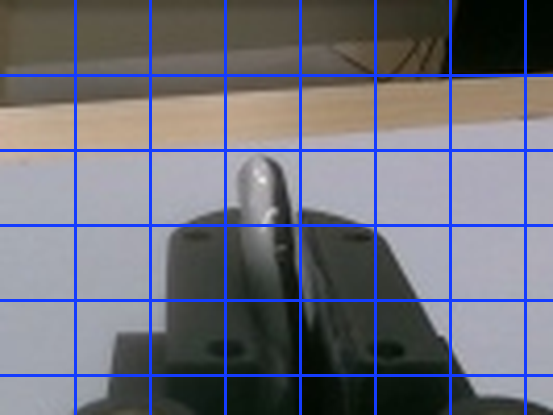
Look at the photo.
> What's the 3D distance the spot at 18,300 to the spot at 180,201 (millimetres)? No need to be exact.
~100 mm
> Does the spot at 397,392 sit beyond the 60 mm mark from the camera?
yes
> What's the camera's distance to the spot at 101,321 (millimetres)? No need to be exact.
~309 mm
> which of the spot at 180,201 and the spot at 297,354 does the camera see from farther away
the spot at 180,201
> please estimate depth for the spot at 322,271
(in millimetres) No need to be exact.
~95 mm
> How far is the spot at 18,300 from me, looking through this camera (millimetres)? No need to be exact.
~310 mm
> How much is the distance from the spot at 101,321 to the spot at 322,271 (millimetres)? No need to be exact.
~226 mm
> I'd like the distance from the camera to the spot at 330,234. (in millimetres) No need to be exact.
~107 mm
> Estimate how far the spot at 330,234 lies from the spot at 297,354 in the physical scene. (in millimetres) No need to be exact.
~22 mm
